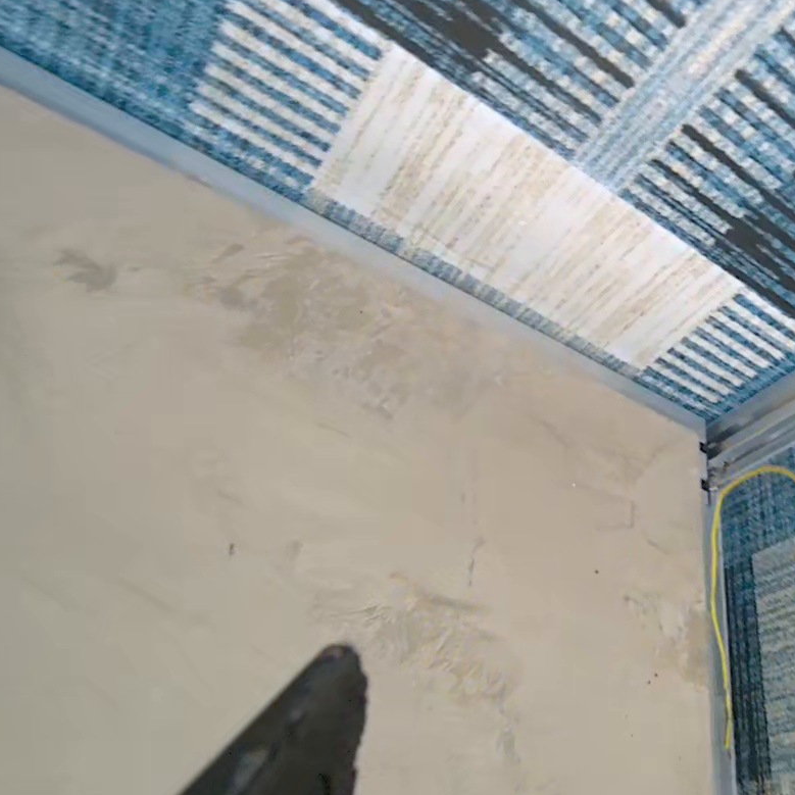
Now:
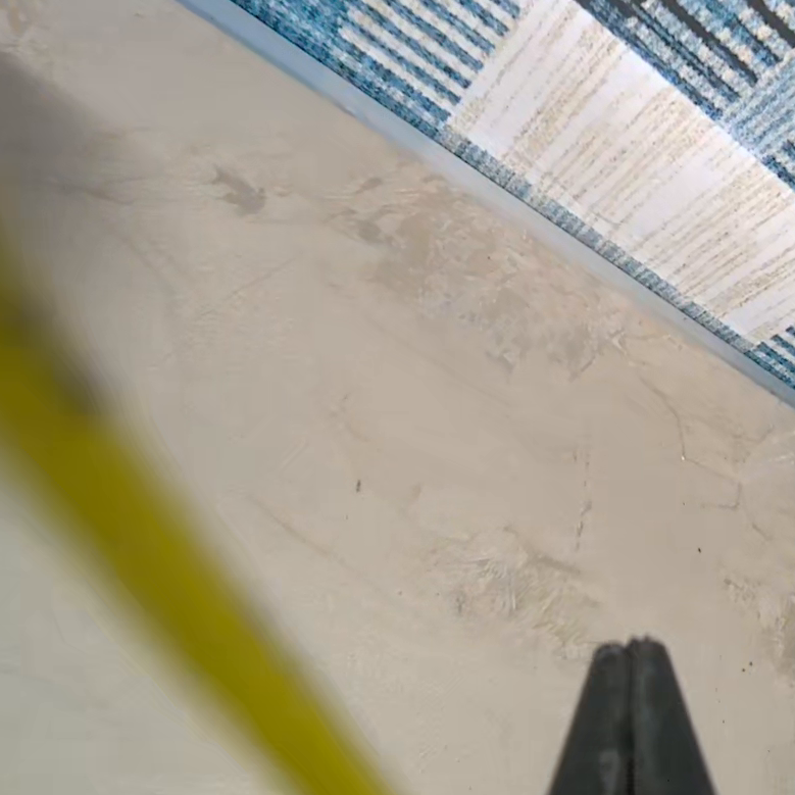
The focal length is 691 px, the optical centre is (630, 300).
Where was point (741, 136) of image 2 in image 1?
[595, 173]
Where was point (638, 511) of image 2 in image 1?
[531, 541]
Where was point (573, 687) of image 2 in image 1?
[472, 721]
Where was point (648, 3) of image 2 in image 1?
[490, 58]
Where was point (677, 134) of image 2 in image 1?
[535, 176]
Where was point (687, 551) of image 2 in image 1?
[584, 574]
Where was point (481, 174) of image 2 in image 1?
[351, 232]
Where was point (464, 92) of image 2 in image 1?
[325, 155]
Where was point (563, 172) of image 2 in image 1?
[433, 223]
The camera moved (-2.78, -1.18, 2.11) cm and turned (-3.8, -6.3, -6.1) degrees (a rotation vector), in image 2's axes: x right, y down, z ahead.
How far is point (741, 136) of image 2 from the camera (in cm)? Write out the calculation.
Same point in image 1: (595, 173)
Lens distortion: small, but non-square pixels can throw off triangulation
Depth ≈ 37.5 cm
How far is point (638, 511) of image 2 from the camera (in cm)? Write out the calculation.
Same point in image 1: (531, 541)
Lens distortion: small, but non-square pixels can throw off triangulation
Depth ≈ 37.3 cm
